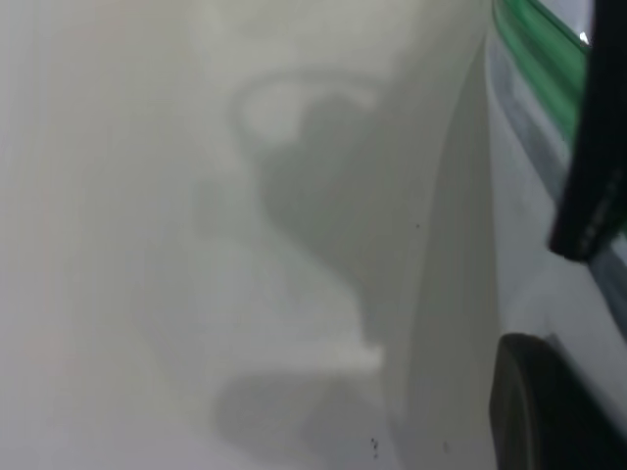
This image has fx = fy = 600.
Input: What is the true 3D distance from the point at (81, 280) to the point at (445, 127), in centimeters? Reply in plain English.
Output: The distance of the point at (81, 280) from the point at (445, 127) is about 17.2 centimeters.
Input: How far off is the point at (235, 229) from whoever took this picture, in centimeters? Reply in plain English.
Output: The depth of the point at (235, 229) is 26.1 centimeters.
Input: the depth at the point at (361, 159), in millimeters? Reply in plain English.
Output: The range from the camera to the point at (361, 159) is 269 millimeters.
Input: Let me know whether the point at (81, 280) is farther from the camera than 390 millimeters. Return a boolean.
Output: False
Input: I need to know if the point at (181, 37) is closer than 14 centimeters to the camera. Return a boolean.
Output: False
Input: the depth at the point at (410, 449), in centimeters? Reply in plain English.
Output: The range from the camera to the point at (410, 449) is 23.8 centimeters.
